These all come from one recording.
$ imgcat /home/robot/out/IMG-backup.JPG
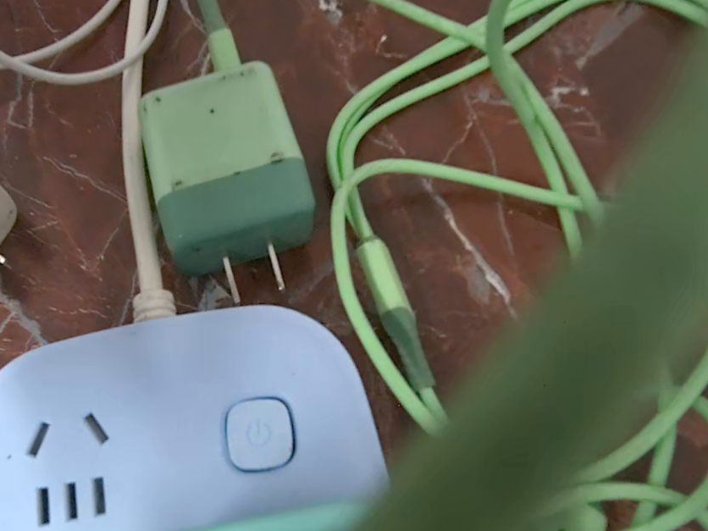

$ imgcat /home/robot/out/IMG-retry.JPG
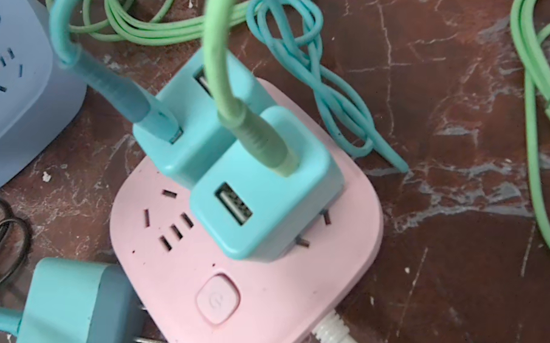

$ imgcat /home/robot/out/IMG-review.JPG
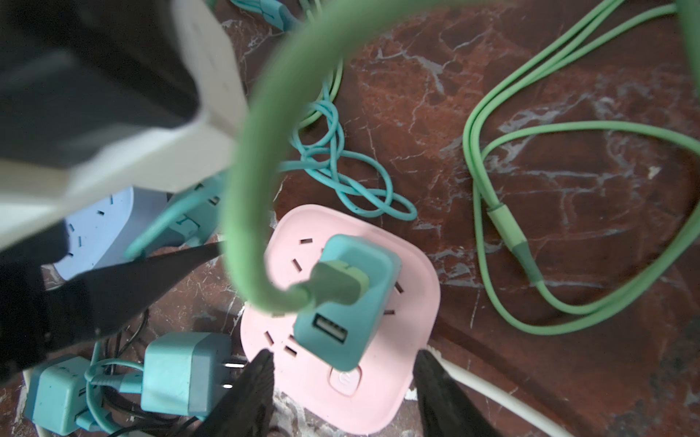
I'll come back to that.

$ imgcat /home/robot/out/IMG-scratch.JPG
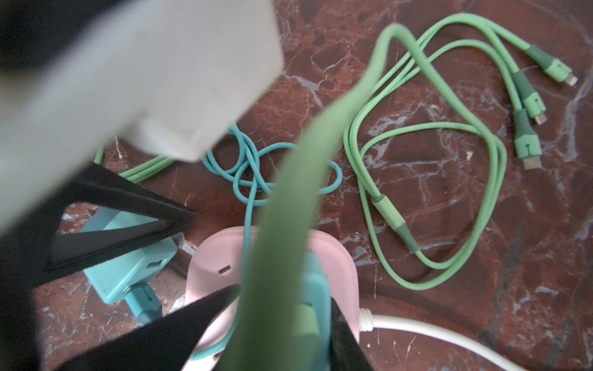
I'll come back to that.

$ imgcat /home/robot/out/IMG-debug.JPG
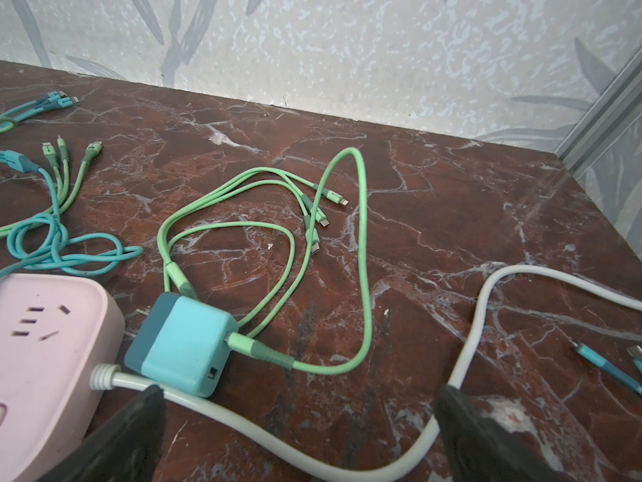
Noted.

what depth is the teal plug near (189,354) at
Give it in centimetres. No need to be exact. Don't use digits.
thirteen centimetres

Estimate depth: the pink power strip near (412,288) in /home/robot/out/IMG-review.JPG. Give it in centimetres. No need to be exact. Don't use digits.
twelve centimetres

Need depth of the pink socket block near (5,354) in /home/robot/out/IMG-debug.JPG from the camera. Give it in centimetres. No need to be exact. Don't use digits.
twelve centimetres

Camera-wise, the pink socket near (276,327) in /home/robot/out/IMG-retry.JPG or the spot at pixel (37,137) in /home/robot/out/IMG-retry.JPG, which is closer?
the pink socket near (276,327) in /home/robot/out/IMG-retry.JPG

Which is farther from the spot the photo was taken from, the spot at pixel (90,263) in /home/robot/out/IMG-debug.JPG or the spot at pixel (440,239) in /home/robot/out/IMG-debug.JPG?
the spot at pixel (440,239) in /home/robot/out/IMG-debug.JPG

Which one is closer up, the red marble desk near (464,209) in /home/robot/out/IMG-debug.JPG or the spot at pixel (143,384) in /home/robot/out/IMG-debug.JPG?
the spot at pixel (143,384) in /home/robot/out/IMG-debug.JPG

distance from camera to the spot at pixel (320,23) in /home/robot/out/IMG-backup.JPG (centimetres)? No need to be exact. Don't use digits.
twenty-one centimetres

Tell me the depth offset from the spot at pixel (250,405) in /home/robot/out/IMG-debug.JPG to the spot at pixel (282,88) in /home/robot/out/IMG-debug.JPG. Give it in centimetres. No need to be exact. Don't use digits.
twenty-five centimetres

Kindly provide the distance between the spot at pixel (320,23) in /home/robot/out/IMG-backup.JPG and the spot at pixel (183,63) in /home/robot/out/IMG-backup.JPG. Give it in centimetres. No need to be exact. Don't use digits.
five centimetres

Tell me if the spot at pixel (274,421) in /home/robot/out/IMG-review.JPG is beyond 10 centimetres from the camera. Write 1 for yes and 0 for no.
1

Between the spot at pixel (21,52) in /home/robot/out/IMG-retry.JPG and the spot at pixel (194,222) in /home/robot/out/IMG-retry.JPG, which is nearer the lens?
the spot at pixel (194,222) in /home/robot/out/IMG-retry.JPG

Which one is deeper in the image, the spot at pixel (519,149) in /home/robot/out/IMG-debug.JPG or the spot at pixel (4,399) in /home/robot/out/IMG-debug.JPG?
the spot at pixel (519,149) in /home/robot/out/IMG-debug.JPG

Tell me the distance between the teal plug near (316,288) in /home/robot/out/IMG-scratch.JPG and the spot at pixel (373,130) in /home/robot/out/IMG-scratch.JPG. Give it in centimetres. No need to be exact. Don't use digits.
twelve centimetres

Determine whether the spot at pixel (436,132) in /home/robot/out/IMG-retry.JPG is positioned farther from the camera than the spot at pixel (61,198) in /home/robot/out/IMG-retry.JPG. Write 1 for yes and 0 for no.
0

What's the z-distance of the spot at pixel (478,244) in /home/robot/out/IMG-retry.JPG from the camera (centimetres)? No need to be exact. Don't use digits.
seventeen centimetres

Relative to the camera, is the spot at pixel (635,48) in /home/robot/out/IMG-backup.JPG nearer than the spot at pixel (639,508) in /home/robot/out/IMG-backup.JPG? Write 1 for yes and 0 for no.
0

